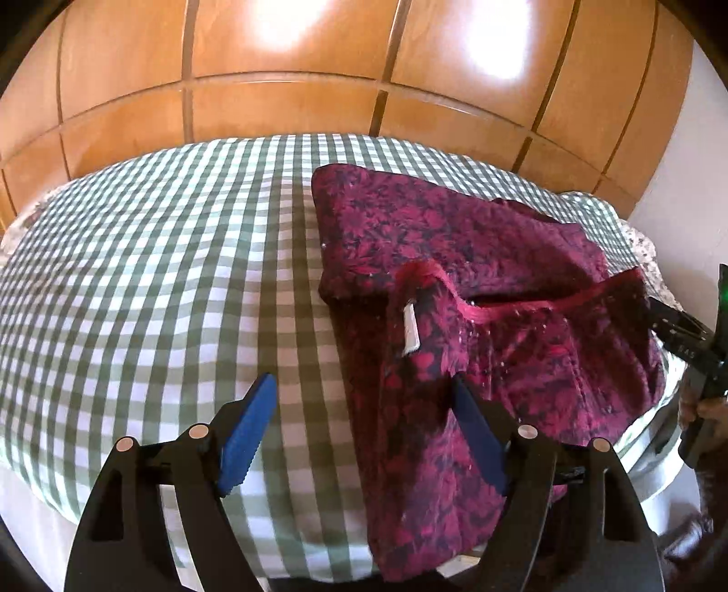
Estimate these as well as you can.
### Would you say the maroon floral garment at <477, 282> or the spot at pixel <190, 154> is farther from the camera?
The spot at pixel <190, 154>, I'd say.

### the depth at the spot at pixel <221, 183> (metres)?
That's 0.341 metres.

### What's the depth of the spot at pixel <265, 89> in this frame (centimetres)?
The spot at pixel <265, 89> sits about 39.7 centimetres away.

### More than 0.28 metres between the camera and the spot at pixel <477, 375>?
no

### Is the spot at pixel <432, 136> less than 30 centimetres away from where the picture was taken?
no

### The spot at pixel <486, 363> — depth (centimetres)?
The camera is 16.6 centimetres from the spot at pixel <486, 363>.

